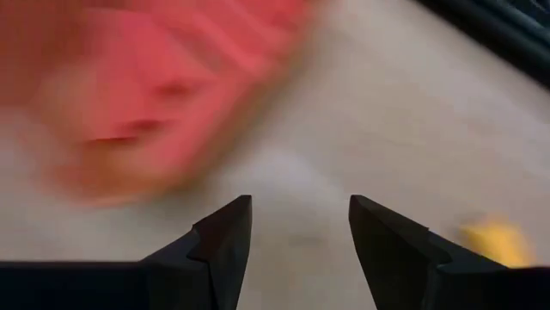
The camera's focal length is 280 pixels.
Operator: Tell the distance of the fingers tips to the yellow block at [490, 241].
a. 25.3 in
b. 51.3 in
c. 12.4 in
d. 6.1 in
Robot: d.
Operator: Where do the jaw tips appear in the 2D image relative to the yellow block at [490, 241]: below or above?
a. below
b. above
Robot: b.
